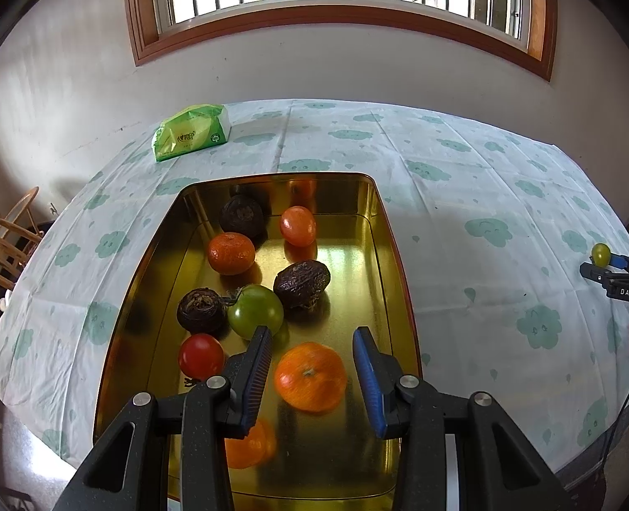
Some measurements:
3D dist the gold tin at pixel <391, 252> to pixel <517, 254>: 17 cm
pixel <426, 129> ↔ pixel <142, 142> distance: 63 cm
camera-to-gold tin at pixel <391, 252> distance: 16 cm
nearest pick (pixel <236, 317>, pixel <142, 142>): Pixel <236, 317>
